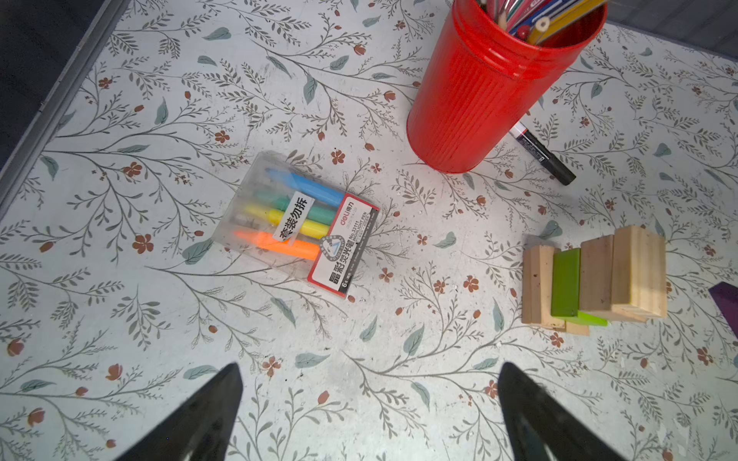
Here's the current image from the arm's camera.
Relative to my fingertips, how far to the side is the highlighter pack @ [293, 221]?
left by 7.1 centimeters

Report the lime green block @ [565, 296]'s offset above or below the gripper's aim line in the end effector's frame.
down by 7.2 centimeters

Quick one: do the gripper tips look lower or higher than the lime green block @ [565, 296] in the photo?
lower

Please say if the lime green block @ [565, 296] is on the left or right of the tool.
right

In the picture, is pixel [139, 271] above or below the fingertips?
above

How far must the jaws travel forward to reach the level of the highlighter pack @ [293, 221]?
17.0 centimeters

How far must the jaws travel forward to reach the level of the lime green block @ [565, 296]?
12.6 centimeters

